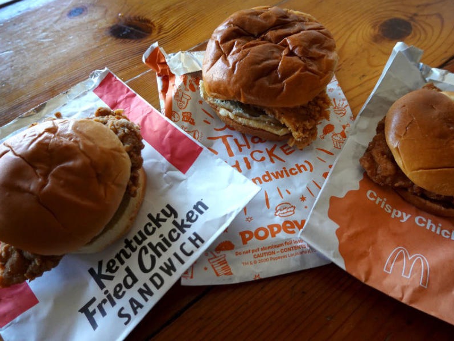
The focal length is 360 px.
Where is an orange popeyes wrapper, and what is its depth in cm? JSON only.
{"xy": [260, 164], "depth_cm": 30.4}
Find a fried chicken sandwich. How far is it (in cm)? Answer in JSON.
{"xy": [60, 192], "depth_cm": 21.6}
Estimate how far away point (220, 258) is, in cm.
25.9
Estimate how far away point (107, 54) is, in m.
0.371
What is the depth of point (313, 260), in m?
0.258
